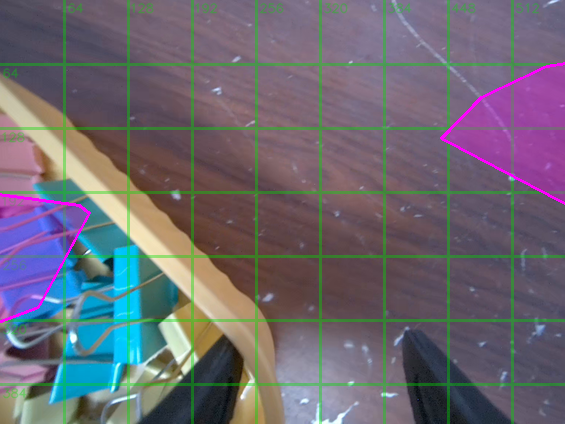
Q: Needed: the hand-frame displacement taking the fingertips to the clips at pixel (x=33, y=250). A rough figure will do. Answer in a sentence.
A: The displacement from the fingertips to the clips at pixel (x=33, y=250) in the end-effector frame is 138 mm left, 15 mm up and 36 mm forward.
